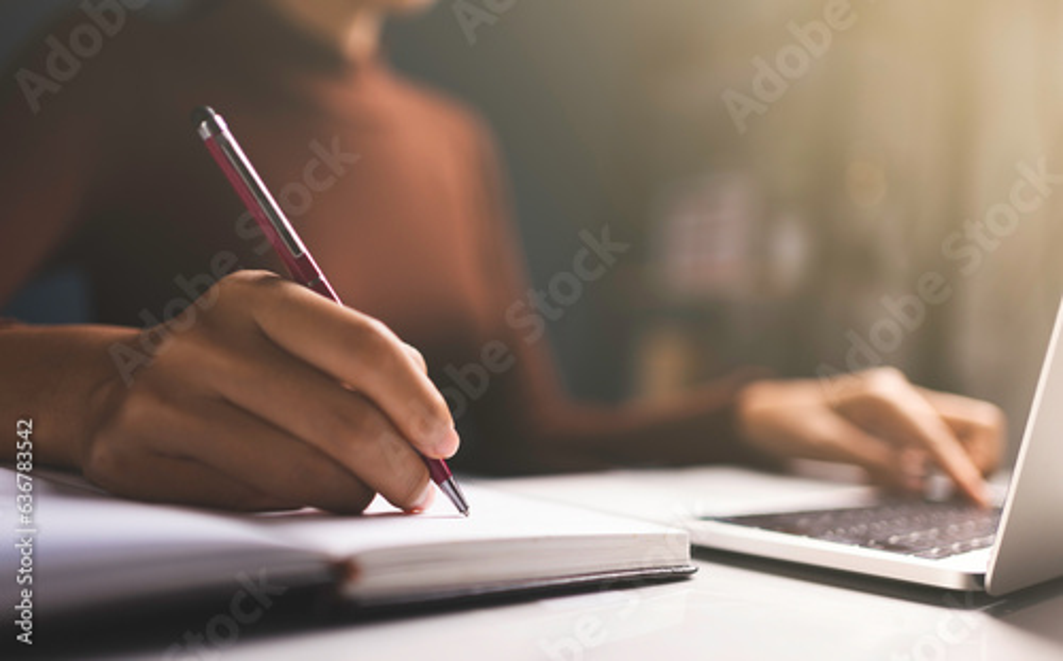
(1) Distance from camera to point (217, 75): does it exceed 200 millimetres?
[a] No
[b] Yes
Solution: [b] Yes
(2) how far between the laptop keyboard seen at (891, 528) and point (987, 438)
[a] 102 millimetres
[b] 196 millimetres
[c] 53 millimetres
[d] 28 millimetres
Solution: [b] 196 millimetres
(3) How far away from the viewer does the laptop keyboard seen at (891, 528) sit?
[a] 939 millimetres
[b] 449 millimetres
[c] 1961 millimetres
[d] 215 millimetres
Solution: [b] 449 millimetres
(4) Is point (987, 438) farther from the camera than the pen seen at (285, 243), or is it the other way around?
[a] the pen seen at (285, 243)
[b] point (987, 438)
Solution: [b] point (987, 438)
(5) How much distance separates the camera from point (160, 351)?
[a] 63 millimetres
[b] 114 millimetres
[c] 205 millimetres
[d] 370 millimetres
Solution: [d] 370 millimetres
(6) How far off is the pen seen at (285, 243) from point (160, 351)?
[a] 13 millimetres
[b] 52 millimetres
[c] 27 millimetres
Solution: [b] 52 millimetres
